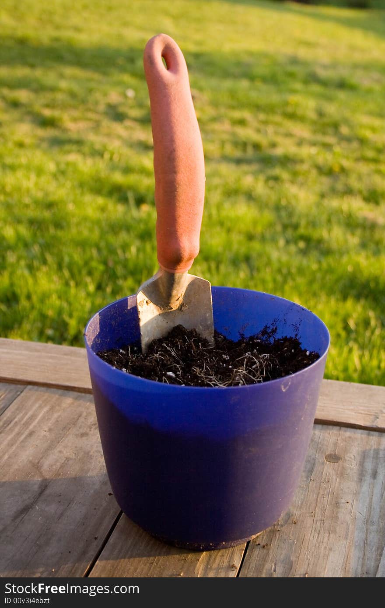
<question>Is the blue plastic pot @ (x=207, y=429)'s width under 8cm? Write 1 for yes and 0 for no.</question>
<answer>0</answer>
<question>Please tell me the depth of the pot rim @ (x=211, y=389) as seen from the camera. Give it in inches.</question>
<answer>27.2in from the camera.</answer>
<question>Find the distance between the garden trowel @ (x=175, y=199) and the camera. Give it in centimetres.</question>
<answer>Depth: 73.9cm.</answer>
